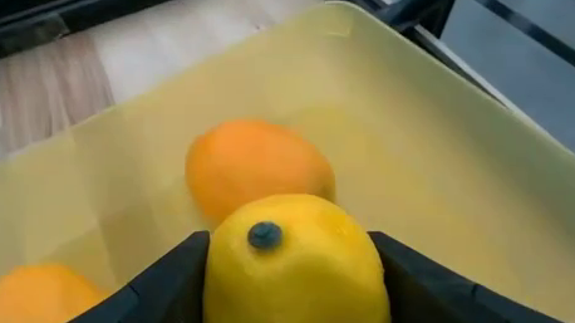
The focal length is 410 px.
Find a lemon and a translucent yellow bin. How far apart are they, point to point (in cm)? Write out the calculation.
Lemon: at (296, 306), depth ≈ 7.9 cm
Translucent yellow bin: at (458, 180), depth ≈ 22.7 cm
Offset in the image plane ≈ 11.0 cm
Depth offset = 22.7 - 7.9 = 14.8 cm
Distance = sqrt(offset in the image plane^2 + depth offset^2) = sqrt(11.0^2 + 14.8^2) = 18.4 cm
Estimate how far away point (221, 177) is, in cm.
19.4
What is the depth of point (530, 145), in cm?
18.2
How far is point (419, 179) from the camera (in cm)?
23.8
